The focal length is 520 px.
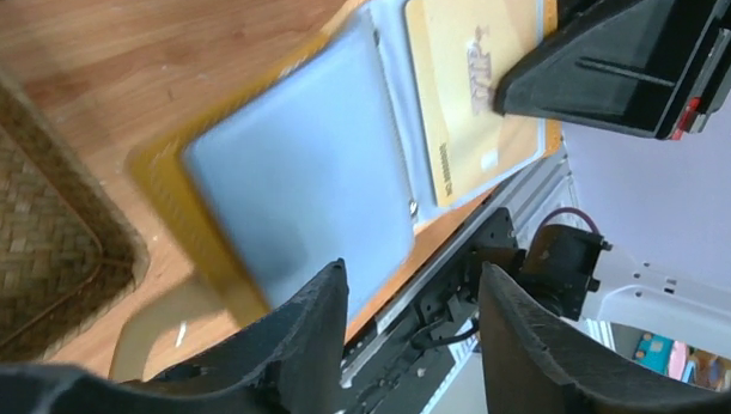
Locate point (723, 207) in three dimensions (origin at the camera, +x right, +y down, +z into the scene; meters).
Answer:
(0.487, 0.001, 0.655)

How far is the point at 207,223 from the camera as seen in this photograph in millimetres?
122

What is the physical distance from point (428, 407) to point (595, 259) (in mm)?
227

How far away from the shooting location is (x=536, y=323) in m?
0.095

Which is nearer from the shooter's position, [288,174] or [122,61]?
[288,174]

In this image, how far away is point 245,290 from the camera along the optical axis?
0.137 metres

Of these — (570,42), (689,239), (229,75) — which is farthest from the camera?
(689,239)

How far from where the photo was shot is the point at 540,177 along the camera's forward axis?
0.716 meters

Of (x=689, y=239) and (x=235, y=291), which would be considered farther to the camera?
(x=689, y=239)

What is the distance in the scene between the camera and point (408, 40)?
160 millimetres

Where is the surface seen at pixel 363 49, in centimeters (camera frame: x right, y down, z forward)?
(0.0, -4.3, 14.3)

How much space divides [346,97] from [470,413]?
53.4 cm

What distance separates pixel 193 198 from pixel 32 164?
0.730 feet

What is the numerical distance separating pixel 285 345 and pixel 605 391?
0.165ft

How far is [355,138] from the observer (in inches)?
5.87

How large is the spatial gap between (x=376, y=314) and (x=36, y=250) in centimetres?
28.0

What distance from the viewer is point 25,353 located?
0.254m

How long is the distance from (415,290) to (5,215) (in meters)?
0.344

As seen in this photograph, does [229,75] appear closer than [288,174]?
No

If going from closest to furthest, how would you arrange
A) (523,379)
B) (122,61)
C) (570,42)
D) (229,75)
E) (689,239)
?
(523,379) < (570,42) < (122,61) < (229,75) < (689,239)

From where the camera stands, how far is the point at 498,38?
175 millimetres

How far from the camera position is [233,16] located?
378mm

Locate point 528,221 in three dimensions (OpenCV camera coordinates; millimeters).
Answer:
(222, 20, 688)
